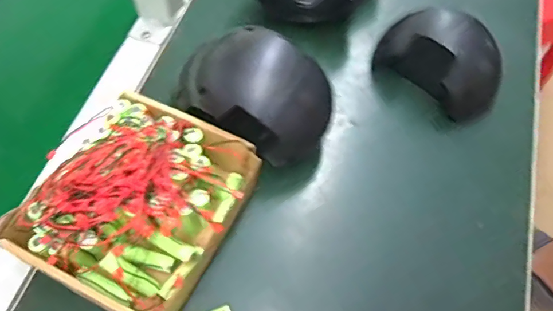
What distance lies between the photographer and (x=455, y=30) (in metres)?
0.46

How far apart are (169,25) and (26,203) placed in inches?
10.46

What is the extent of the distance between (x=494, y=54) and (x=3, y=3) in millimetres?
792

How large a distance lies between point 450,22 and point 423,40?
41 mm

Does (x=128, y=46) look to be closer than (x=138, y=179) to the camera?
No

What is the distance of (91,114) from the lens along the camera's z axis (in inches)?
17.95

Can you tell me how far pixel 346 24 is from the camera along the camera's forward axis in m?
0.55

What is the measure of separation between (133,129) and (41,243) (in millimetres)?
114

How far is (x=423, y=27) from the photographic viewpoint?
0.47m

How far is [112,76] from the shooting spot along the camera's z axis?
19.44 inches

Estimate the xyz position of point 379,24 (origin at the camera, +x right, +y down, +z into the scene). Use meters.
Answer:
(0.121, -0.154, 0.560)

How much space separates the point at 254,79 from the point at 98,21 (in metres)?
0.70

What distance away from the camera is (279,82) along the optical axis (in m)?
0.39

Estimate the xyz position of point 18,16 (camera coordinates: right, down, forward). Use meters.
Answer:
(-0.466, -0.250, 0.832)

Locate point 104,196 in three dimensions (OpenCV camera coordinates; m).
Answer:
(-0.125, 0.030, 0.328)

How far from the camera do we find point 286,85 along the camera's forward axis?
1.293 ft

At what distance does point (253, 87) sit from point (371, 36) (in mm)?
226

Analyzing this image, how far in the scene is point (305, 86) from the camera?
404mm

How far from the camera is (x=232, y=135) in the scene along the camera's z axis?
0.39 metres

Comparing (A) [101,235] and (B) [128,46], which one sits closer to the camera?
(A) [101,235]
